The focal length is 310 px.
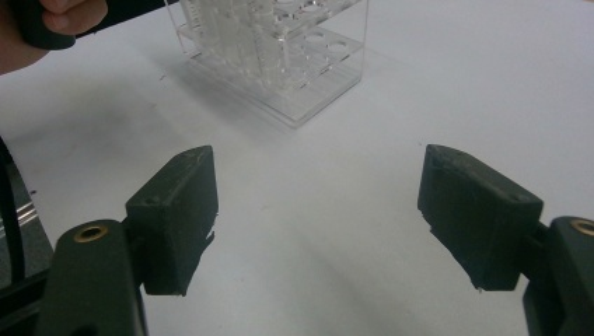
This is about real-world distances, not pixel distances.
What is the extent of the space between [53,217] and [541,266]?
246 millimetres

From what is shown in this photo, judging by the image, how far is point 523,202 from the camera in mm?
68

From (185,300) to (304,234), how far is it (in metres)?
0.070

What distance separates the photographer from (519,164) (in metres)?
0.189

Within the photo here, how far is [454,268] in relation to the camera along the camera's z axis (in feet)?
0.500

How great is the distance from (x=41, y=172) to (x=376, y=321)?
0.810ft

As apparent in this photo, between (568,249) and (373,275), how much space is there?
0.104 metres

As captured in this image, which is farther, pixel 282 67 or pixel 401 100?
pixel 401 100

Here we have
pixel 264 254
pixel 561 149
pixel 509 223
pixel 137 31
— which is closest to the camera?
pixel 509 223

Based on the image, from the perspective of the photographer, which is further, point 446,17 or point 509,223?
point 446,17

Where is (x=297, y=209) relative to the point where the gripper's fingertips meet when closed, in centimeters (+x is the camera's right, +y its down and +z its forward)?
(-0.8, 1.8, 7.0)

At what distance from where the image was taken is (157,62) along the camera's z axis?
1.000 feet

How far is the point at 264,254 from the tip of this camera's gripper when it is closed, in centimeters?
7.2

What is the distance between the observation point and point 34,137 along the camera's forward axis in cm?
24.7

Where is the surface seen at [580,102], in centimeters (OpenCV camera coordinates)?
(20.5, -4.7, 21.9)

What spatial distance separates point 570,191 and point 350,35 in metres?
0.223

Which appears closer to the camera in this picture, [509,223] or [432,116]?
[509,223]

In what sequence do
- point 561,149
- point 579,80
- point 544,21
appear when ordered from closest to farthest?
point 561,149 < point 579,80 < point 544,21

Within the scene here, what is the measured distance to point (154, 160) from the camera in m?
0.219

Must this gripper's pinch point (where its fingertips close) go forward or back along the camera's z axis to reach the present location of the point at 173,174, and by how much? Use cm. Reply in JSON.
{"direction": "back", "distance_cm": 3.0}

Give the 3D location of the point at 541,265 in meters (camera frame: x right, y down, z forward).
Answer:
(0.054, 0.021, 0.066)

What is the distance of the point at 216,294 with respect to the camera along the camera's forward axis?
0.506 ft

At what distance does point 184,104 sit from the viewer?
25.7cm

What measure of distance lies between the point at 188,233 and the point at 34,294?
0.105ft

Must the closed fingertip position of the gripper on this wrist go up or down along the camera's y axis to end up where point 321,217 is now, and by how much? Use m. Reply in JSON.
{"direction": "down", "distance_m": 0.022}

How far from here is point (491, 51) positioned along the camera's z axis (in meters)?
0.270

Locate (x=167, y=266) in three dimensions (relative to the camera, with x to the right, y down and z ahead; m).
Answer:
(-0.031, 0.023, 0.072)
